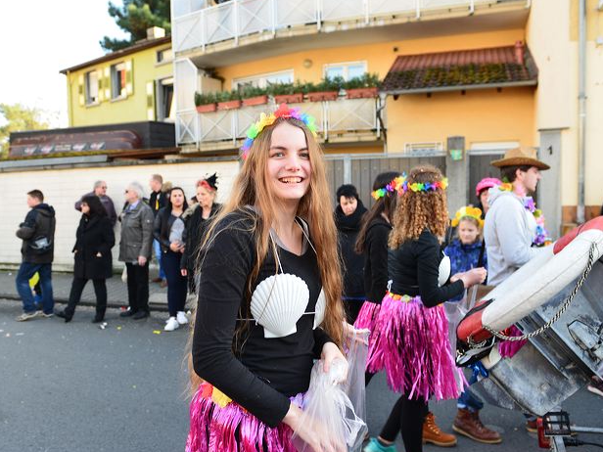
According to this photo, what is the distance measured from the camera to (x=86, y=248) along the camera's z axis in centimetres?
787

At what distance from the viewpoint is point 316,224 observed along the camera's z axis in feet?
6.66

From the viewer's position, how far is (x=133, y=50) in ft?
77.2

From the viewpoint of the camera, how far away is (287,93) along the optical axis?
15.6 metres

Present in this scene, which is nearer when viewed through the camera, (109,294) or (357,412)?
(357,412)

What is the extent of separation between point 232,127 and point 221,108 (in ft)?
2.70

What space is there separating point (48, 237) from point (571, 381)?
762cm

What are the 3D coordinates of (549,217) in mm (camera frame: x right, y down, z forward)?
(4452, -148, 10273)

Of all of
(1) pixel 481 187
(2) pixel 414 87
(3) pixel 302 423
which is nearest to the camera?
(3) pixel 302 423

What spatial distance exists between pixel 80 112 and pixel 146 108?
202 inches

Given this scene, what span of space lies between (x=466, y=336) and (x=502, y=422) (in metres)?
2.42

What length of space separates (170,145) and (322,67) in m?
6.40

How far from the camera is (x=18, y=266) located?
1287 centimetres

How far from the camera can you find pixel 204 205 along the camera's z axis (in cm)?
663

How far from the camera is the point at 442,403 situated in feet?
15.9

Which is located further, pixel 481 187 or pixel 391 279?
pixel 481 187

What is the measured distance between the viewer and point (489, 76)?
12744 millimetres

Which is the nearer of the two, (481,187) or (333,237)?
(333,237)

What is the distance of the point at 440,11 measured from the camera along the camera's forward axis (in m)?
14.1

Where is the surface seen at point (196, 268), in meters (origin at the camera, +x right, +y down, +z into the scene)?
(-0.43, 0.17, 2.23)

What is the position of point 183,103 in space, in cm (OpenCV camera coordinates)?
(-398, -414, 1859)

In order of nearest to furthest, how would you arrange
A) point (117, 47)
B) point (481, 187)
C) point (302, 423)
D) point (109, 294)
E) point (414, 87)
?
point (302, 423) → point (481, 187) → point (109, 294) → point (414, 87) → point (117, 47)

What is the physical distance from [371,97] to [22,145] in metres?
13.7
